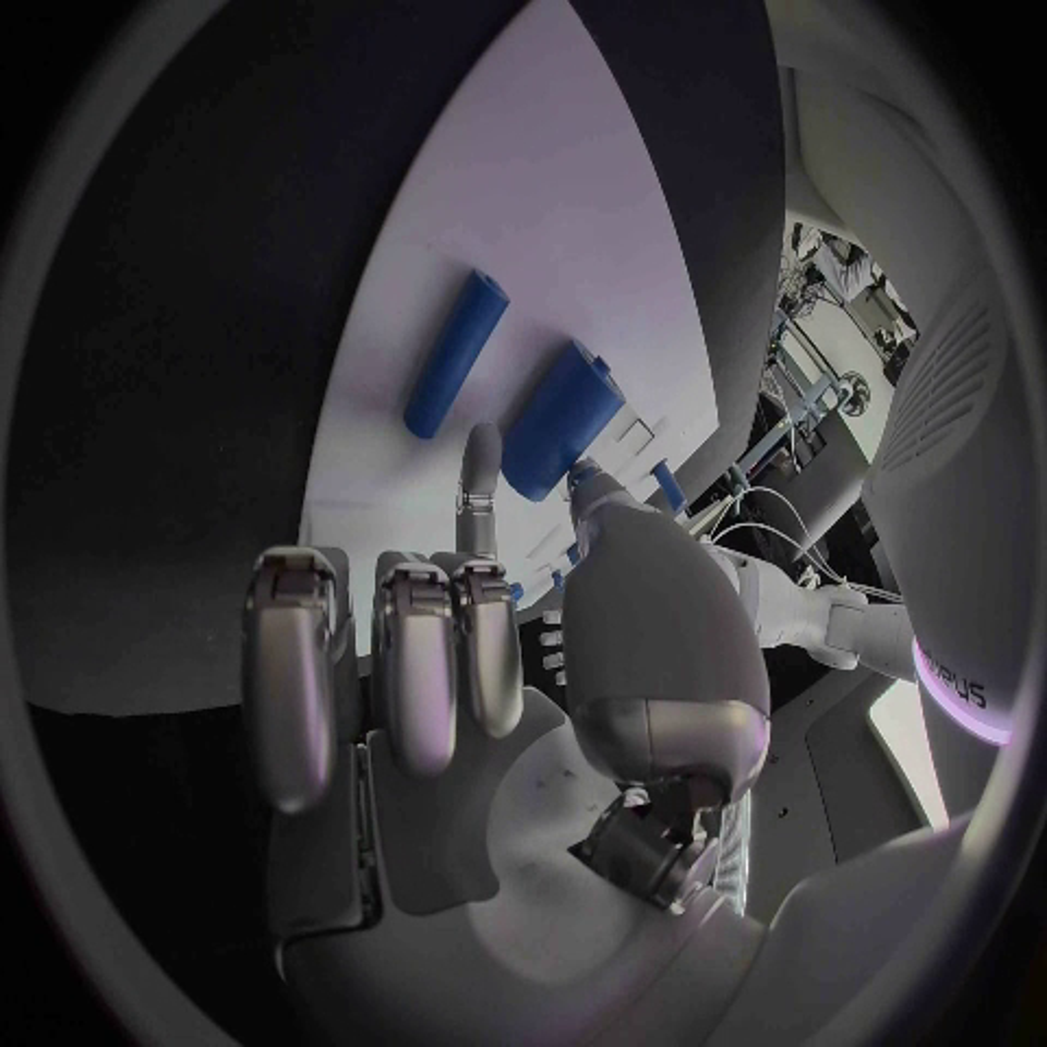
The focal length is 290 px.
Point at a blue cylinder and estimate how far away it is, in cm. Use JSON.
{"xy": [480, 304], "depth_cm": 7.7}
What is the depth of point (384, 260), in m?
0.067
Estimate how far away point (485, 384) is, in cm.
12.0
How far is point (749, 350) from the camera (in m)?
0.215
